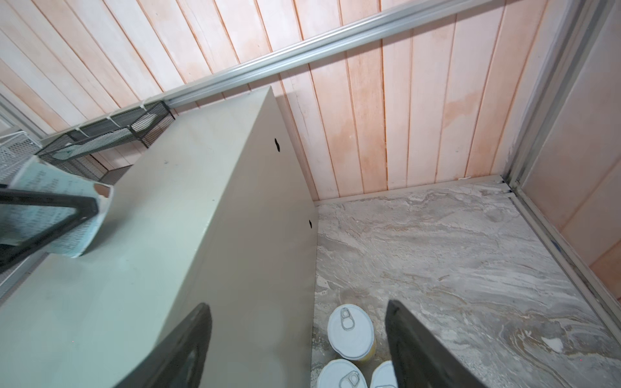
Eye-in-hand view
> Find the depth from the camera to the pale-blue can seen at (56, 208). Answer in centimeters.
19.9 cm
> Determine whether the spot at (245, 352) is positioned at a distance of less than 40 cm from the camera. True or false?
True
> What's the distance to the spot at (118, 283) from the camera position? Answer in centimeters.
17.6 cm
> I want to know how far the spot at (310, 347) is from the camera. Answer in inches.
15.7 in
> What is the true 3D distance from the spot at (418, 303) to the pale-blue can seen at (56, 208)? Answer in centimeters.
52.4 cm
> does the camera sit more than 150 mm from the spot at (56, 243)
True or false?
True
